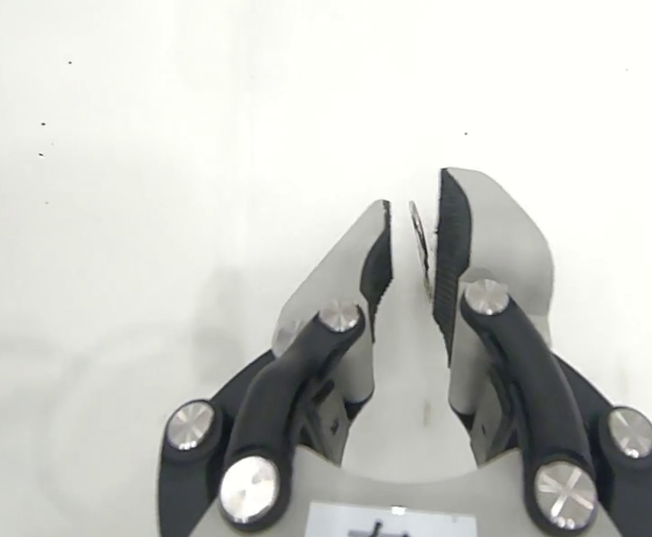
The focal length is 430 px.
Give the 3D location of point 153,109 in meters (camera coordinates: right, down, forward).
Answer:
(-0.083, -0.078, 0.210)

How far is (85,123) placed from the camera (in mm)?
216

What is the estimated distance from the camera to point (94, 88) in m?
0.22

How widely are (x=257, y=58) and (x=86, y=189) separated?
10.3 cm

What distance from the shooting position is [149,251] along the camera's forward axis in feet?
0.68

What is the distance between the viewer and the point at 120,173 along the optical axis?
211 mm

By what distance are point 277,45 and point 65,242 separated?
13.7 centimetres

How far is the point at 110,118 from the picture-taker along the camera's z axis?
0.701ft

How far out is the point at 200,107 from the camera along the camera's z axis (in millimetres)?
207

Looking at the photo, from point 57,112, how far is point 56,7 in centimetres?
6.2

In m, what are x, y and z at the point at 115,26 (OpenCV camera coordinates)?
(-0.109, -0.125, 0.217)

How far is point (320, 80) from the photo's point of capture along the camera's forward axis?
0.651 feet

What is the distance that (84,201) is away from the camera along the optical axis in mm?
213

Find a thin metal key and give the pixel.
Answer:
(423, 242)

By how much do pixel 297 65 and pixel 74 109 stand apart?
4.50 inches
